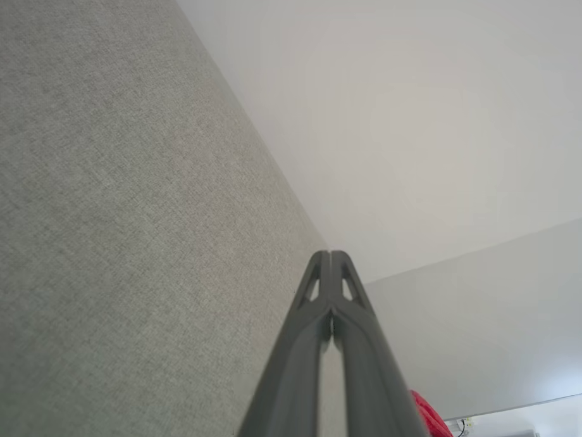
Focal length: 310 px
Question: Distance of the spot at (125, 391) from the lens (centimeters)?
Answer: Its depth is about 16.0 cm.

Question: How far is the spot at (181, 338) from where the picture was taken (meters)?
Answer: Approximately 0.193 m.

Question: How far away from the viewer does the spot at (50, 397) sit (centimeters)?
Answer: The depth is 13.7 cm.

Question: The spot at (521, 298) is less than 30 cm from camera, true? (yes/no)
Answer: no

